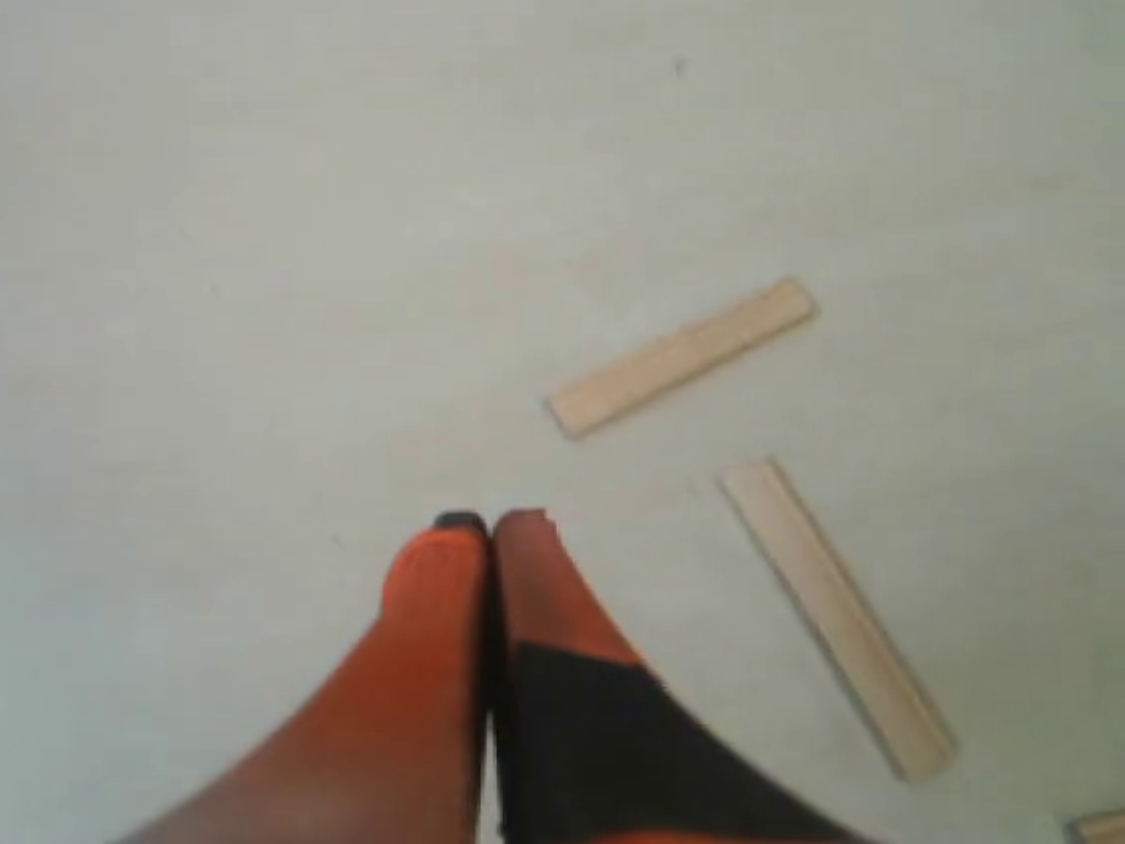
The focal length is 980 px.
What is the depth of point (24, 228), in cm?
38.1
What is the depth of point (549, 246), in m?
0.396
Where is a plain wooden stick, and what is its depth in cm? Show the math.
Position in the image: (914, 735)
Endpoints: (817, 630), (865, 601)
Apparent size = sqrt((865 - 817)**2 + (630 - 601)**2) = 56 px
Real size ~ 2.0 cm
Distance from the camera = focal length * real size / apparent size = 980 * 2.0 / 56 = 35.0 cm
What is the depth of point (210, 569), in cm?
32.4
